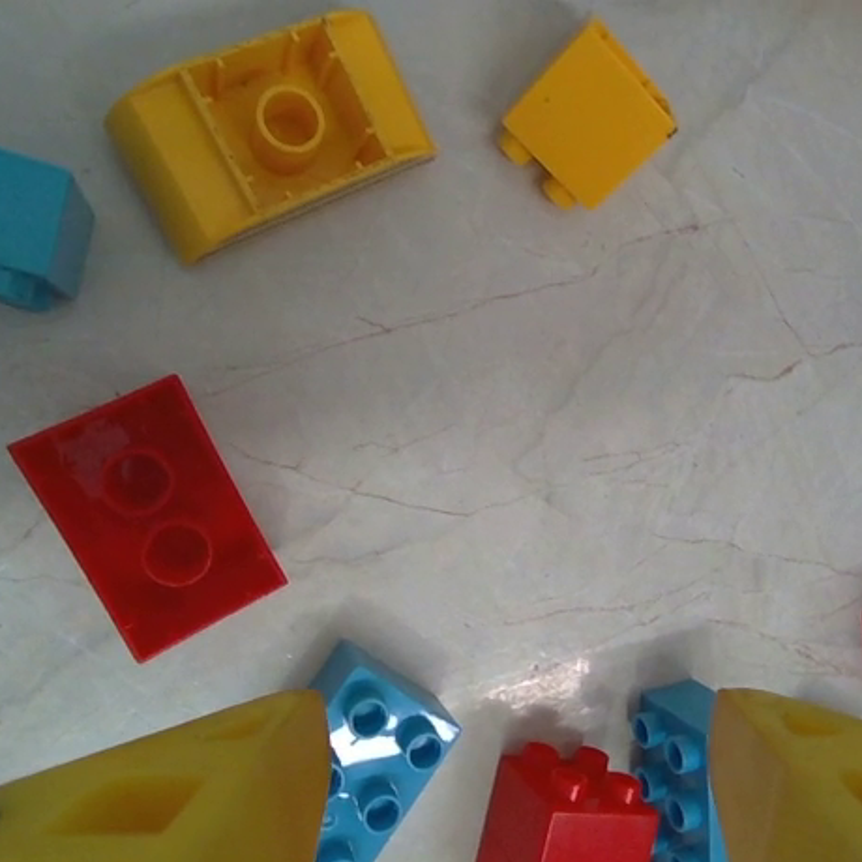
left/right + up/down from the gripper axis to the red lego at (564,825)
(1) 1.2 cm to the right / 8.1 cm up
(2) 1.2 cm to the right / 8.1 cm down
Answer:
2
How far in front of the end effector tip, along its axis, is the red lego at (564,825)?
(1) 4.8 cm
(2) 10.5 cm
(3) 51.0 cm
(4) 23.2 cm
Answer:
1
